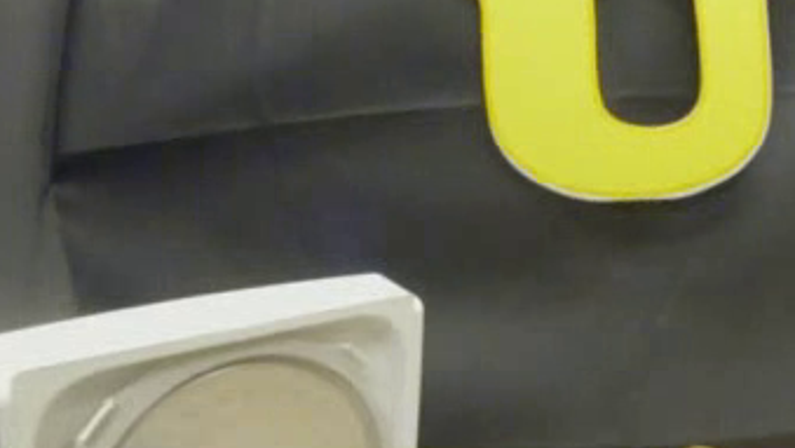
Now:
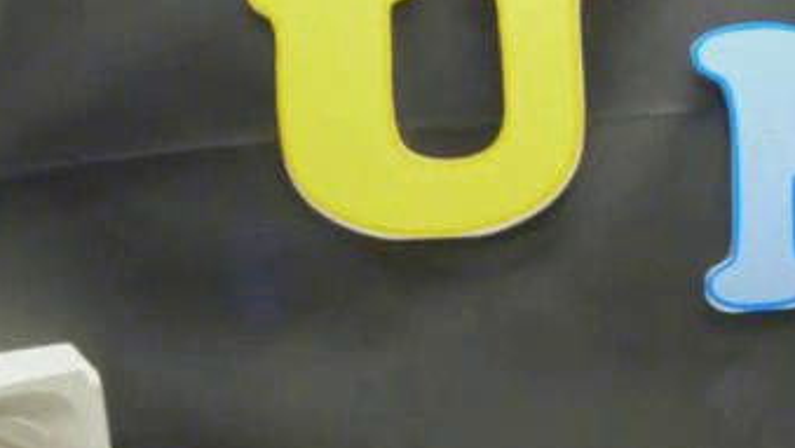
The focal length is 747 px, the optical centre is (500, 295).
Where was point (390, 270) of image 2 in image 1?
[584, 231]
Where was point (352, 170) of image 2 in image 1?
[558, 134]
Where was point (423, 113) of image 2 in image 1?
[624, 84]
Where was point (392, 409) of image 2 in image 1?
[590, 366]
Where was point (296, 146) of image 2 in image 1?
[501, 111]
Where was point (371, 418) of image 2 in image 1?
[569, 375]
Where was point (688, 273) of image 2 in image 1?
out of view
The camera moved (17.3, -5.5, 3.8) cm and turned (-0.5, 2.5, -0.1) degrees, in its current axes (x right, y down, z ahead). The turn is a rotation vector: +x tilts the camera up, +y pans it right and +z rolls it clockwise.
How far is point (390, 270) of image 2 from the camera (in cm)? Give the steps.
Match in image 1: (584, 231)
Lens distortion: too large to triangulate
Estimated depth ≈ 74.4 cm
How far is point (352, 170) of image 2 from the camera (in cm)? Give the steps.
Match in image 1: (558, 134)
Lens distortion: too large to triangulate
Estimated depth ≈ 72.4 cm
